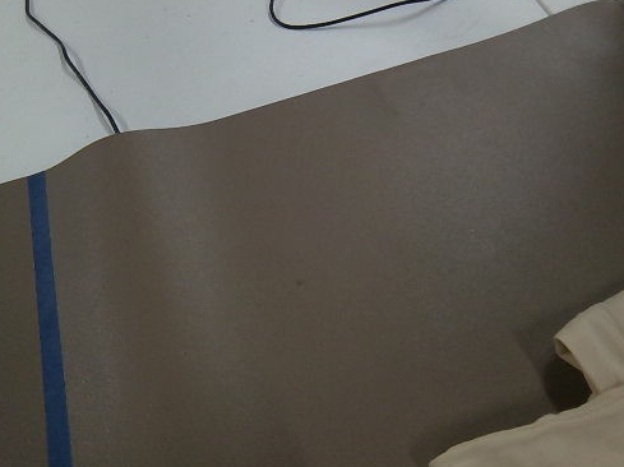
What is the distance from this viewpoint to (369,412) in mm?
247

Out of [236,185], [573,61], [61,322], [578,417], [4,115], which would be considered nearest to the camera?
[578,417]

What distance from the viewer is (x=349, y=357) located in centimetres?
25.9

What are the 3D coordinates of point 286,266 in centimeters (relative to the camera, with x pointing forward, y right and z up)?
(28.5, -1.2, -1.6)

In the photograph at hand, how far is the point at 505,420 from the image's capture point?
24.2 centimetres

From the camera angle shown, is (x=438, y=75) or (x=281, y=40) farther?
(x=281, y=40)

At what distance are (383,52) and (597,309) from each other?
31.2 centimetres

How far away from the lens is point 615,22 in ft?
1.15

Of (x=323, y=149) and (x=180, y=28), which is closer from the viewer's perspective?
(x=323, y=149)

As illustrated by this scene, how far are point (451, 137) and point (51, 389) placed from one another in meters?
0.23

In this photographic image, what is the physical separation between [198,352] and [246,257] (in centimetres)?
5.2

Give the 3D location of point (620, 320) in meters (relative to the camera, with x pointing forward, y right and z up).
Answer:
(0.258, 0.132, -0.038)

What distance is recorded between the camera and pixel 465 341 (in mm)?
260

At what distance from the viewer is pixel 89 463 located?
0.24 metres

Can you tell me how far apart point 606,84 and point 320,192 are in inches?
6.62

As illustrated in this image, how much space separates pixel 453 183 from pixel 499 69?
84mm

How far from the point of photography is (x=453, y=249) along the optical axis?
11.13 inches

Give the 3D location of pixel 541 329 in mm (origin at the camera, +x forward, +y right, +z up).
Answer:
(260, 99, -42)

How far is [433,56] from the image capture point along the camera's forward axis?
13.70 inches

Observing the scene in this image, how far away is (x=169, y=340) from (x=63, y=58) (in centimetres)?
36.8

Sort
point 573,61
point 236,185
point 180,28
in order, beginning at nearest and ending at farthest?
1. point 236,185
2. point 573,61
3. point 180,28

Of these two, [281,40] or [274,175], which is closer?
[274,175]

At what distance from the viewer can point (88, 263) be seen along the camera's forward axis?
0.29 metres
